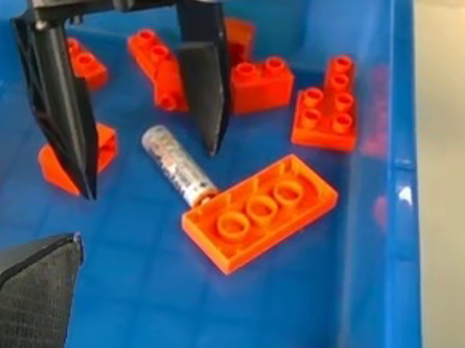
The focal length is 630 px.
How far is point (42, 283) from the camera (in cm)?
8.5
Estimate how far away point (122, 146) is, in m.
0.285
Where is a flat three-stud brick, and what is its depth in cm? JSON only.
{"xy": [260, 212], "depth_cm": 25.5}
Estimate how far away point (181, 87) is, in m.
0.298
